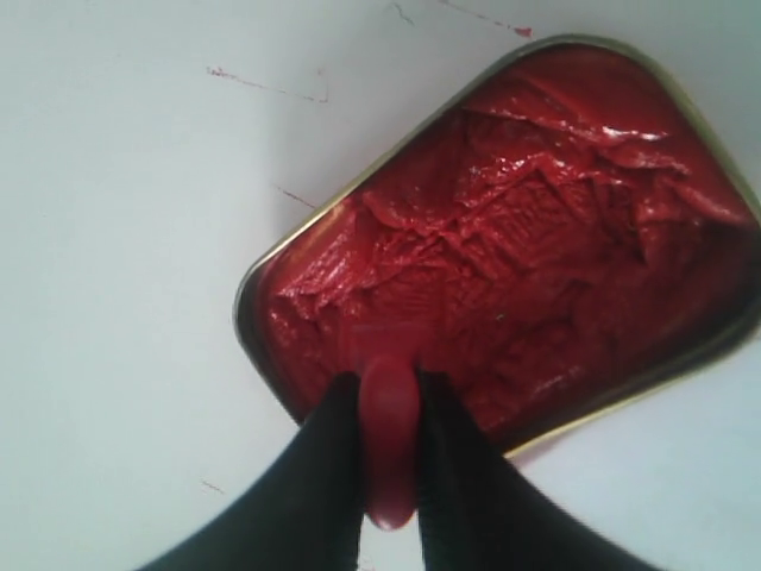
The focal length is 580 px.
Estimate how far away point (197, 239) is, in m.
0.205
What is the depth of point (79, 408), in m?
0.260
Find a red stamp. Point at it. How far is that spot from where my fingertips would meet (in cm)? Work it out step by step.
Where the fingertips would meet: at (386, 414), depth ≈ 12.0 cm
Red stamp: at (389, 457), depth ≈ 10.3 cm
Forward = object depth - fingertip depth = 10.3 - 12.0 = -1.7 cm
Right of the fingertips ≈ 0.0 cm
Down from the fingertips ≈ 0.3 cm
Distance = sqrt(forward^2 + right^2 + down^2) = sqrt((-1.7)^2 + 0.0^2 + 0.3^2) = 1.7 cm
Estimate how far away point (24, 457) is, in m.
0.288
